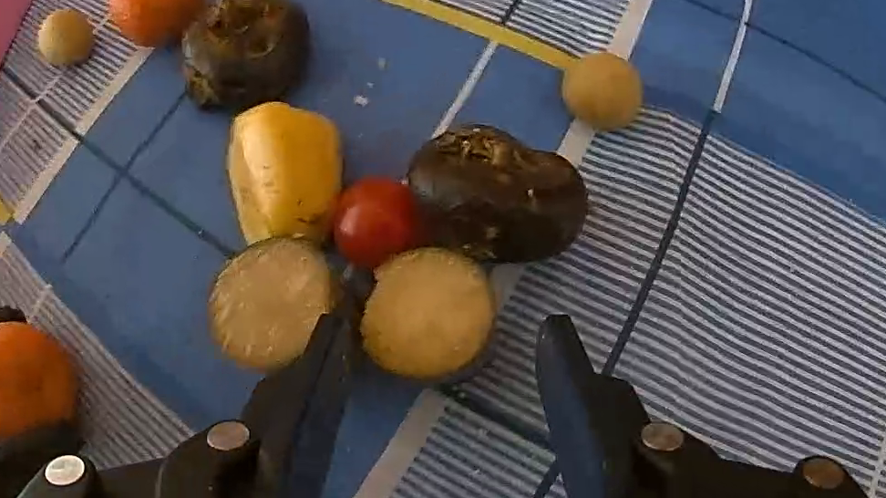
Is the small tan ball seen at (599, 88) too wide for fingers limited to a 1.4 cm opening? Write 1 for yes and 0 for no.
1
Tell me: right or left, which way does the small tan ball seen at (599, 88) have to move to be centred across the width of the photo?
left
